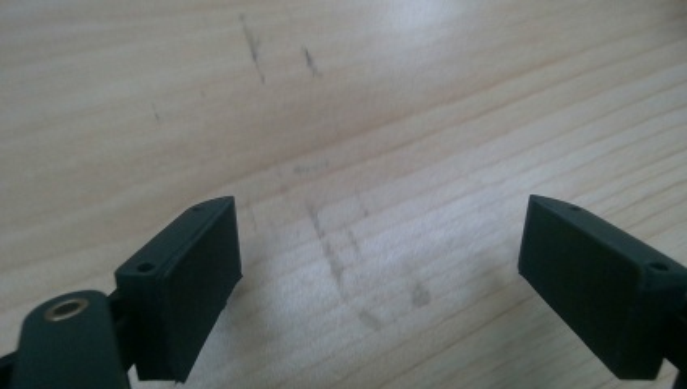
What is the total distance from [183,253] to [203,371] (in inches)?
2.51

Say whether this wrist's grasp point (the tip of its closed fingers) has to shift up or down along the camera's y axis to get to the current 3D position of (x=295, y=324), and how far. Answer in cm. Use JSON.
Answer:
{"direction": "down", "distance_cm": 3.6}

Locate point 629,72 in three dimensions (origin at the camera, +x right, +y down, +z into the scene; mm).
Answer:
(136, -58, 166)

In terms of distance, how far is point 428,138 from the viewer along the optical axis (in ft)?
0.481

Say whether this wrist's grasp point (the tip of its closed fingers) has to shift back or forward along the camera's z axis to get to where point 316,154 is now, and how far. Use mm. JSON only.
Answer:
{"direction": "forward", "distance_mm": 29}

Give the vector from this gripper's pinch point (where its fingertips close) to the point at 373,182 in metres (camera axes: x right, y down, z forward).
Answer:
(0.002, -0.012, 0.025)

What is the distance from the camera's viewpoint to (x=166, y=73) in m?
0.160

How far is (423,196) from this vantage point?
0.137m

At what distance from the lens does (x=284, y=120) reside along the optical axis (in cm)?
14.8

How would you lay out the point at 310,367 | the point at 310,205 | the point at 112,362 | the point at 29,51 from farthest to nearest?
the point at 29,51 → the point at 310,205 → the point at 310,367 → the point at 112,362

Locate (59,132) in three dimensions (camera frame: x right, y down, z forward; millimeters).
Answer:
(-120, -26, 147)

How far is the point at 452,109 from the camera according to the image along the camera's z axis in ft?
0.501

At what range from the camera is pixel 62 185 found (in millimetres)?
137

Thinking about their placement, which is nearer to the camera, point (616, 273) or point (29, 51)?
point (616, 273)

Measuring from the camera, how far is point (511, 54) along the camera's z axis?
168mm

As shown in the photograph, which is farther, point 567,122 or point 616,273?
point 567,122

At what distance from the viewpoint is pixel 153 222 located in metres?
0.131

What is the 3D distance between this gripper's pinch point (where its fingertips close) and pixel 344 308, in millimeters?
34

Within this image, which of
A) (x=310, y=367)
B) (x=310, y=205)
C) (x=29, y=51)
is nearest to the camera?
(x=310, y=367)

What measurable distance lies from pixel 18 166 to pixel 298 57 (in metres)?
0.123

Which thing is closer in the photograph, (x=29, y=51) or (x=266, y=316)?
(x=266, y=316)

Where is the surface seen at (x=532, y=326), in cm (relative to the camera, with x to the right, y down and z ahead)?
(6.4, 4.5, 11.9)

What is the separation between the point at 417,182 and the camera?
139 millimetres

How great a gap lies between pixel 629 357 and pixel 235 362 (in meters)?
0.103

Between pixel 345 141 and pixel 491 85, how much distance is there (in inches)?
2.91

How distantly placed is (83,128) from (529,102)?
19.4cm
